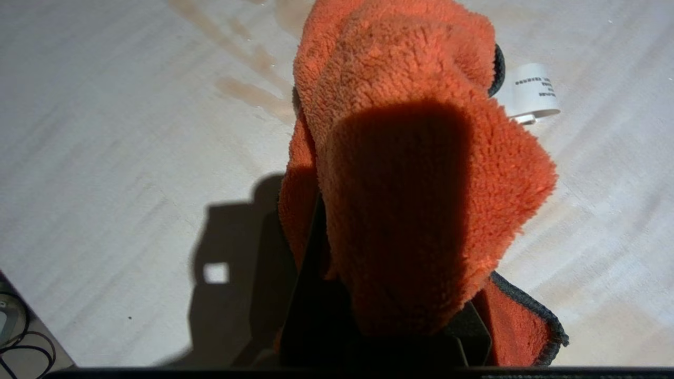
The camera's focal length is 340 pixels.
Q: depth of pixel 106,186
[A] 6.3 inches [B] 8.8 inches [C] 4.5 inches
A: [A]
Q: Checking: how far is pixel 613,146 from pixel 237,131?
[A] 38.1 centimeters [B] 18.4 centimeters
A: [B]
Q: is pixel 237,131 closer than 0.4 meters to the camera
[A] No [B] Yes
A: [B]
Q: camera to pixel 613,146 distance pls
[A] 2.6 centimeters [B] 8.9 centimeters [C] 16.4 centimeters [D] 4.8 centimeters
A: [C]
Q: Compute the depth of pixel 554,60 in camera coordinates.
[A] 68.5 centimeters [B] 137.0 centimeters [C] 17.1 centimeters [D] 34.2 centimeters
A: [C]
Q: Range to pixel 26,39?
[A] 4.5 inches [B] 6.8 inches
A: [B]
